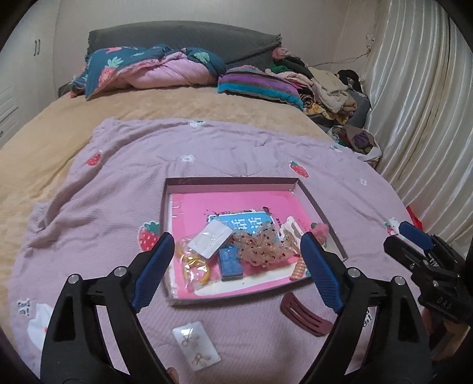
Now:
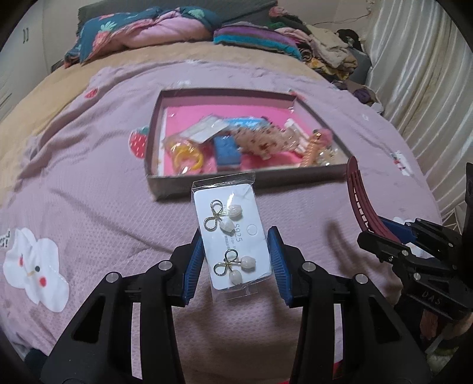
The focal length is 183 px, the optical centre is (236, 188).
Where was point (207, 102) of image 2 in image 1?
[210, 191]
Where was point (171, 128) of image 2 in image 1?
[177, 225]
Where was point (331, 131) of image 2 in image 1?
[328, 223]
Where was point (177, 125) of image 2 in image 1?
[183, 221]
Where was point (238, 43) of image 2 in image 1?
[241, 92]
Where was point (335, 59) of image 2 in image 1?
[335, 104]
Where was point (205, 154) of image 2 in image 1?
[211, 265]
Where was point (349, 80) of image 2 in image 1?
[349, 124]
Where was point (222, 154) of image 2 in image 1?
[227, 269]
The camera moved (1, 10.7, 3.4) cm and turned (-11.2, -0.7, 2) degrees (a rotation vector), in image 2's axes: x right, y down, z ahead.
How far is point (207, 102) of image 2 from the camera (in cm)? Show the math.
Same point in image 1: (210, 191)
Lens distortion: too large to triangulate
Depth by eye ≈ 33.7 cm
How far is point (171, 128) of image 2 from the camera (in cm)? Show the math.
Same point in image 1: (177, 225)
Lens distortion: too large to triangulate
Depth by eye ≈ 27.6 cm
